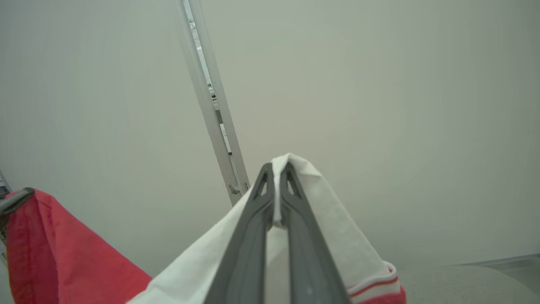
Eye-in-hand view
distance camera to the spot at column 350, row 123:
59.0 cm
the spot at column 427, row 242 depth:
65.6 cm
Euclidean distance the spot at column 323, row 26 to the spot at column 350, row 123:
26.5 cm
measured depth of the spot at column 345, row 109:
58.2 cm
the spot at column 221, row 198 camera range:
71.8 cm
the spot at column 179, row 112 z distance from camera:
64.4 cm
the spot at column 323, row 26 observed depth:
53.1 cm
depth reading for the spot at column 152, row 71:
61.2 cm
